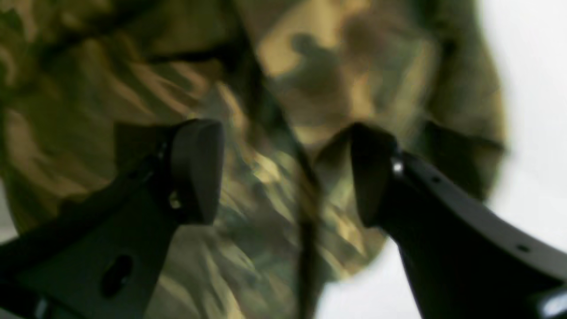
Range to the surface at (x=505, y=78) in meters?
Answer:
About 0.209m.
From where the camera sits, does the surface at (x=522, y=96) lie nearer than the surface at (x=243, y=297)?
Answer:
no
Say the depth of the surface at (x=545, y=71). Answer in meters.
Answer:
The depth is 0.219m.
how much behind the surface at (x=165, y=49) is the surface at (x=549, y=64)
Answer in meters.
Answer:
It's 0.106m farther away.
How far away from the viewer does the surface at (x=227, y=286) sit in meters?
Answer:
About 0.162m.
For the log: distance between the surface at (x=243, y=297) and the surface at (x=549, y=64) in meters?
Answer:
They're about 0.332m apart.
